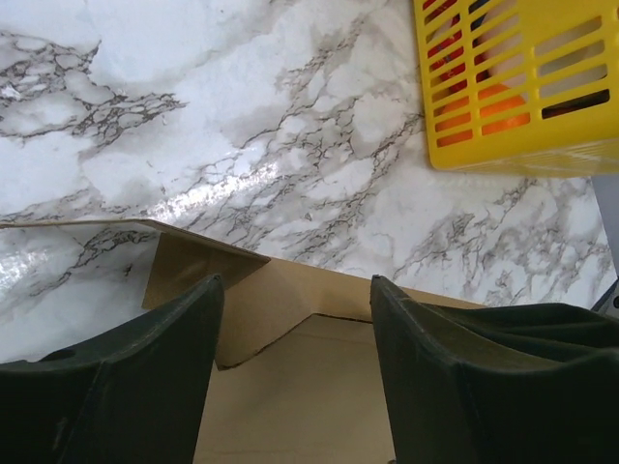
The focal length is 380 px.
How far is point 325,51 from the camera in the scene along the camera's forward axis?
1.040 feet

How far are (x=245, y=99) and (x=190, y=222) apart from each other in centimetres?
10.0

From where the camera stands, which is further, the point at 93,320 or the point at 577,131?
the point at 577,131

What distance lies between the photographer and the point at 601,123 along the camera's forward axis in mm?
231

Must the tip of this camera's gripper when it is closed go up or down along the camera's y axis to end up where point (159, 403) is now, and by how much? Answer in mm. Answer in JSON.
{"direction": "down", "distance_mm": 21}

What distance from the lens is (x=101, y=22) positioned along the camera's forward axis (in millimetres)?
228

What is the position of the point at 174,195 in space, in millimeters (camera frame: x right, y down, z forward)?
(-89, -26, 243)

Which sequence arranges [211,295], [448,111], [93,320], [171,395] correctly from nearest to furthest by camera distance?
[171,395] → [211,295] → [93,320] → [448,111]

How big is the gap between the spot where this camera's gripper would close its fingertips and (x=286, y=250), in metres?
0.135

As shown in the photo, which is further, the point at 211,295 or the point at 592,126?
the point at 592,126

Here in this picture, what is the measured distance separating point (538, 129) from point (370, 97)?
0.140m

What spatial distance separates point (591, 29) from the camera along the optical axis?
233 mm

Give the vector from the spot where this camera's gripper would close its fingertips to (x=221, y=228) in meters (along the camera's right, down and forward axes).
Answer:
(-0.056, -0.024, 0.109)

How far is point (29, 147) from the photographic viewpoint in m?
0.205

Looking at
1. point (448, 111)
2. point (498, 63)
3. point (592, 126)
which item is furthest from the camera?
point (448, 111)

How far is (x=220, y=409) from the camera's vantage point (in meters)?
0.242

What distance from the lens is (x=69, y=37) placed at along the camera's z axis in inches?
8.61

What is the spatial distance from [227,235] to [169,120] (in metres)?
0.084

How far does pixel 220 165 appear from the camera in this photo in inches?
10.28

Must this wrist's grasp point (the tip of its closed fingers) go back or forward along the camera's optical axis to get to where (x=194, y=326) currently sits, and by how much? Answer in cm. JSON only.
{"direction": "back", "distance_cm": 3.5}

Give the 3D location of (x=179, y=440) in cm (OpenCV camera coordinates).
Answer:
(-3.6, 5.5, 10.2)

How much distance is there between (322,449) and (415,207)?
222 millimetres

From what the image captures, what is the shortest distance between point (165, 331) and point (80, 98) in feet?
0.631

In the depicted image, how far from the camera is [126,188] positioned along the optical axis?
8.99 inches

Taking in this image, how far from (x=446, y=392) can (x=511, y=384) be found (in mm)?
24

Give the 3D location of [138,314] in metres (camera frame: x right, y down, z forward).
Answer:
(-0.104, 0.047, 0.227)

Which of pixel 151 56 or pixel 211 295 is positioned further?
pixel 151 56
